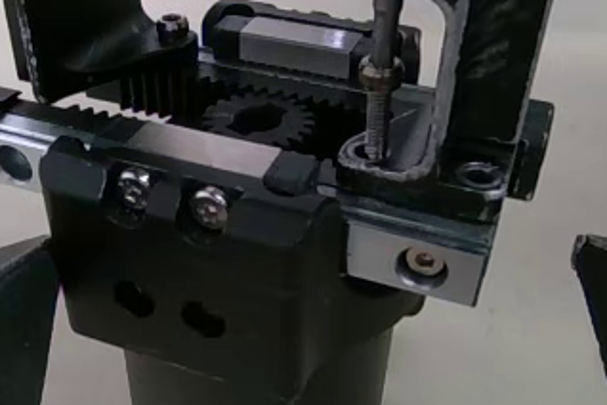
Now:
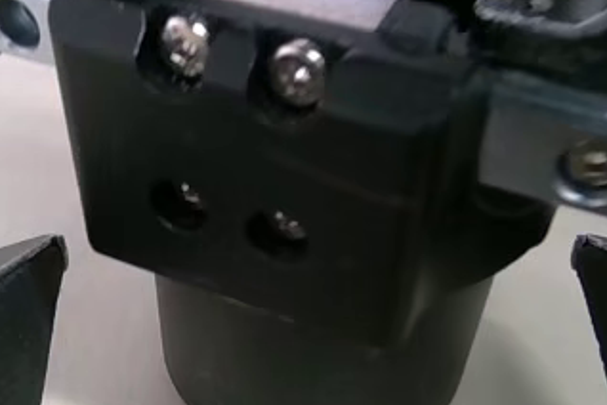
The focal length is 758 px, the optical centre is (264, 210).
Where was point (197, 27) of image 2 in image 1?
[142, 178]
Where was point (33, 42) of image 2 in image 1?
[26, 177]
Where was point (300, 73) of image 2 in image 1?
[211, 208]
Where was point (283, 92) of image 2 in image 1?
[201, 220]
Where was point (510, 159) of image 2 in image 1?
[366, 258]
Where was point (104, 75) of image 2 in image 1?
[78, 210]
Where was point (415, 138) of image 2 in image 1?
[288, 252]
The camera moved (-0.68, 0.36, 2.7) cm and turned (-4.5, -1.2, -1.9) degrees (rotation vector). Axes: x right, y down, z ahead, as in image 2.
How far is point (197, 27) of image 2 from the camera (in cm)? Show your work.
In image 1: (142, 178)
Lens distortion: small
With the camera's turn undone = (142, 178) rotated by (4.5, 1.2, 1.9) degrees = (160, 114)
Shift in y = 114 - 27 = 87 px
Pixels from centre = 114 - 210 = -96 px
Depth = (focal length · move down - pixels from centre · move ahead) / shift = (758 · 0.36 - (-96) · 2.7) / 87 = (272.88 - (-259.2)) / 87 = 532.08 / 87 = 6.1 cm
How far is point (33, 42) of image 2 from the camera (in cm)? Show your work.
In image 1: (26, 177)
Lens distortion: small
With the camera's turn undone = (26, 177) rotated by (4.5, 1.2, 1.9) degrees = (44, 110)
Shift in y = 110 - 42 = 68 px
Pixels from centre = 110 - 210 = -100 px
Depth = (focal length · move down - pixels from centre · move ahead) / shift = (758 · 0.36 - (-100) · 2.7) / 68 = (272.88 - (-270)) / 68 = 542.88 / 68 = 8.0 cm
